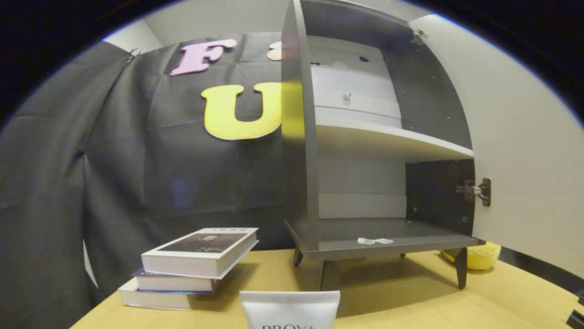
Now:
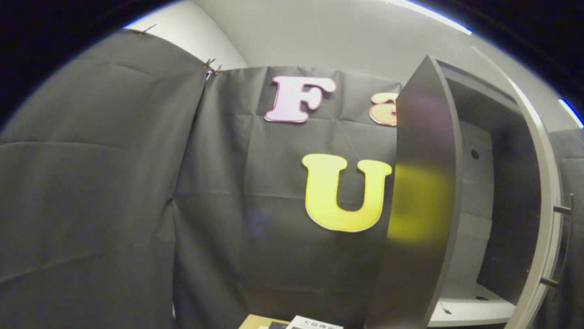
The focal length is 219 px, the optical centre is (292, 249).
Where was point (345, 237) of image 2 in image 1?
[250, 148]
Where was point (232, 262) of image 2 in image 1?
[139, 199]
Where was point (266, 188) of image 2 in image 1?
[167, 121]
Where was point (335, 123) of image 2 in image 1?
[234, 65]
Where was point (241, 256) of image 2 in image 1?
[146, 189]
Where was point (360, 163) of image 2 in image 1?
[256, 86]
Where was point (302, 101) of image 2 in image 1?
[205, 57]
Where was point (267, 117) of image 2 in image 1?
[172, 73]
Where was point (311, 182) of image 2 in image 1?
[210, 106]
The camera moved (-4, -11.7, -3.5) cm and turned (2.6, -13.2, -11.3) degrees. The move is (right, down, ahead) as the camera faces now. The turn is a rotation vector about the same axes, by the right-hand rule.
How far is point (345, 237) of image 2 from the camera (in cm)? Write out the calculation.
In image 1: (250, 148)
Lens distortion: too large to triangulate
Depth ≈ 28.2 cm
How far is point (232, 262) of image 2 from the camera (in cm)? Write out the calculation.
In image 1: (139, 199)
Lens distortion: too large to triangulate
Depth ≈ 30.5 cm
